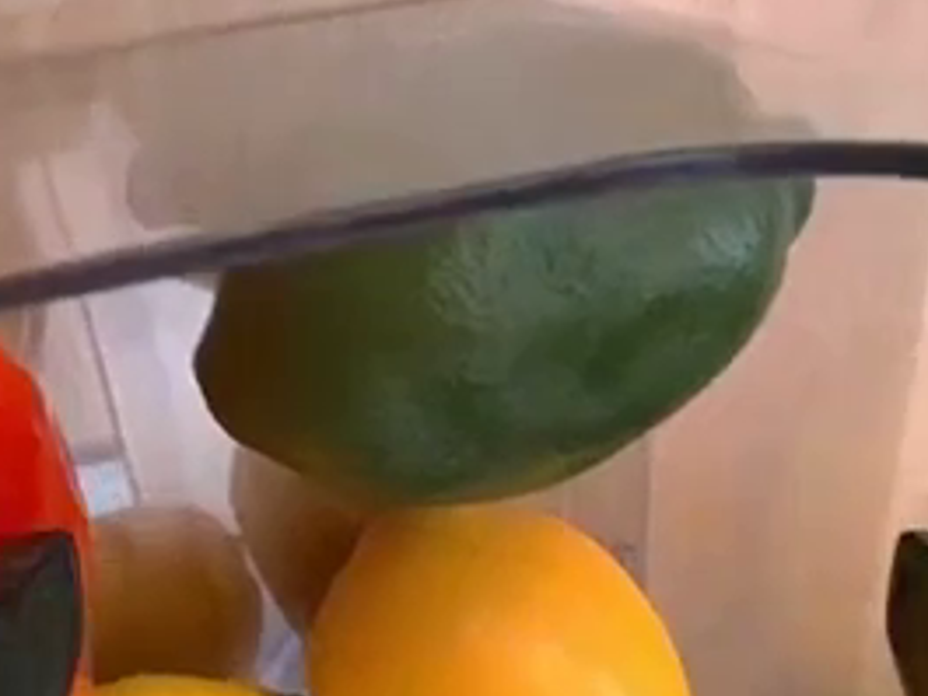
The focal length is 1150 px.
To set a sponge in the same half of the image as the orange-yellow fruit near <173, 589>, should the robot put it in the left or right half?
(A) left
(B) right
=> (A)
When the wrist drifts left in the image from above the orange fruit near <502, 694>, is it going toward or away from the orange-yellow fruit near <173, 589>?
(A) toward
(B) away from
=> (A)
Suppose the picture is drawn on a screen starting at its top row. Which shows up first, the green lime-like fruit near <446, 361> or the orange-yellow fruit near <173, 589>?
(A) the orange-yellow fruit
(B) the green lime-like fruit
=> (B)
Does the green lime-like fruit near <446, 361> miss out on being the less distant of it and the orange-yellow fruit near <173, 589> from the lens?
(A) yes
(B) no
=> (B)
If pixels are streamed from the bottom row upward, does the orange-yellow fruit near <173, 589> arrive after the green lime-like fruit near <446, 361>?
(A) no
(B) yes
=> (A)
